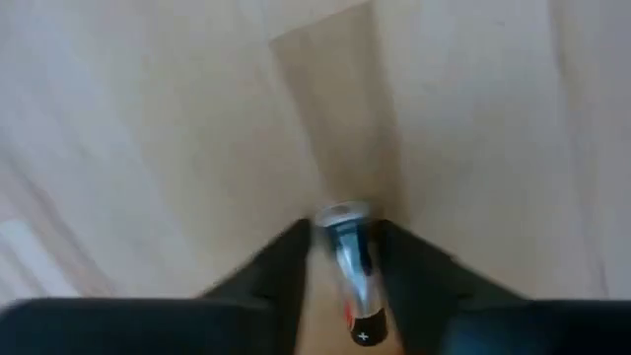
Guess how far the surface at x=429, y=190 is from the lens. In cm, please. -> about 10.4 cm
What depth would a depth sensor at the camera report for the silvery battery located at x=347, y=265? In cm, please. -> about 10.0 cm
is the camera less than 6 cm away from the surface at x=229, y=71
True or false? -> false
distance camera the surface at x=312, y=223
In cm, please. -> about 10.4 cm
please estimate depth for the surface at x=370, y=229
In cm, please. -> about 10.2 cm
